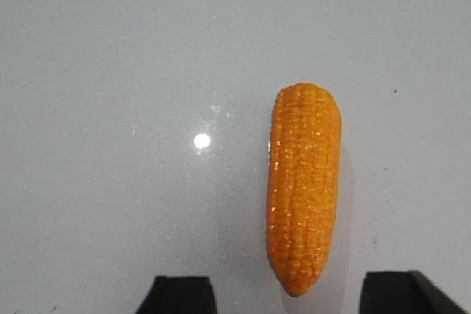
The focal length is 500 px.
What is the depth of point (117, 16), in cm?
41.3
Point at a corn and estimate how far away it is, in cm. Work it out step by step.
Position in the image: (307, 122)
Edges: (297, 295), (308, 84)
Span in the image = √((308 − 297)² + (295 − 84)²) = 211 px
True span ≈ 13.3 cm
Distance from the camera = focal length × true span / span in the image = 500 × 13.3 / 211 = 31.5 cm
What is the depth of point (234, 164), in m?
0.35
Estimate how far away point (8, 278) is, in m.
0.31
